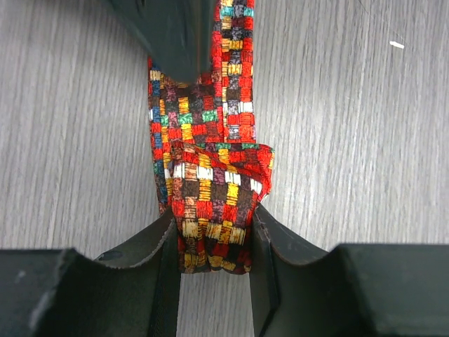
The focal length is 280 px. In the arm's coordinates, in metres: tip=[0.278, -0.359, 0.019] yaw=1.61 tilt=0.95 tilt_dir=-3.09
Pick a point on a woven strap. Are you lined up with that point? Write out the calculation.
Woven strap: at (212, 171)
Where the gripper would land, going straight down: (219, 203)
Gap right in the image ≈ -0.001 m
Gap up in the image ≈ 0.015 m
Image right, in the arm's axes = (cos(yaw), sin(yaw)) = (cos(1.61), sin(1.61)) = (-0.039, 0.999)
Image up, in the arm's axes = (-sin(yaw), cos(yaw)) = (-0.999, -0.039)
Move = gap right * image right + gap up * image up = -0.001 * (-0.039, 0.999) + 0.015 * (-0.999, -0.039) = (-0.015, -0.002) m
New position = tip + move = (0.278, -0.359) + (-0.015, -0.002) = (0.263, -0.361) m
Length of the move = sqrt((-0.015)^2 + (-0.002)^2) = 0.015 m
Lined up (within 0.02 m)? 0.015 < 0.02, so yes
